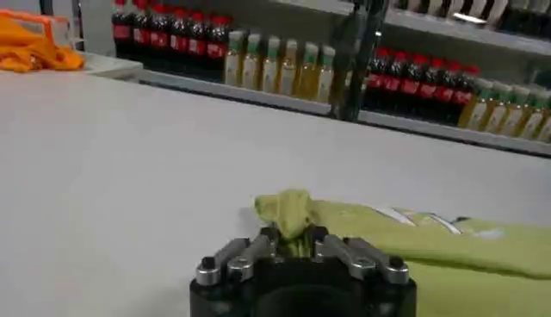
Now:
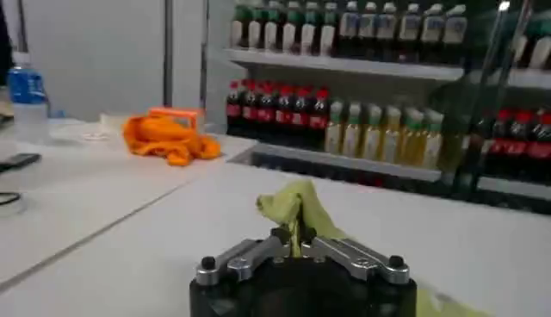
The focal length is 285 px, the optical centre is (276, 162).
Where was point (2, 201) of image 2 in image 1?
out of view
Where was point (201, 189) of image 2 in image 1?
[33, 91]
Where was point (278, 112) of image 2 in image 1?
[173, 37]
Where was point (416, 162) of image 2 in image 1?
[310, 95]
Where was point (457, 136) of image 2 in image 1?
[345, 71]
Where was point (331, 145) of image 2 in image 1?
[230, 76]
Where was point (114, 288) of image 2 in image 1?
out of view
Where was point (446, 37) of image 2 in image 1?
out of view
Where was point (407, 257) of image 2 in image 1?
[235, 147]
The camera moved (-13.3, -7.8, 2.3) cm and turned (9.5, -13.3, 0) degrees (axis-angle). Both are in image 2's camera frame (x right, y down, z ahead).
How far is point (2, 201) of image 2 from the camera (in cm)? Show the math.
Match in image 1: out of view, so can't triangulate
Depth by eye ≈ 38.6 cm
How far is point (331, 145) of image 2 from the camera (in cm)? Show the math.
Match in image 1: (230, 76)
Lens distortion: small
Corrected for the turn = (230, 76) rotated by (-9.5, 13.3, 0) degrees = (297, 126)
Shift in x = 297 − 331 = -34 px
Pixels from centre = 297 − 276 = 21 px
Depth = (focal length × move right − pixels from centre × move ahead) ÷ shift = (285 × (-13.3) − 21 × 2.3) ÷ (-34) = (-3790.5 − 48.3) ÷ (-34) = -3838.8 ÷ (-34) = 112.9 cm
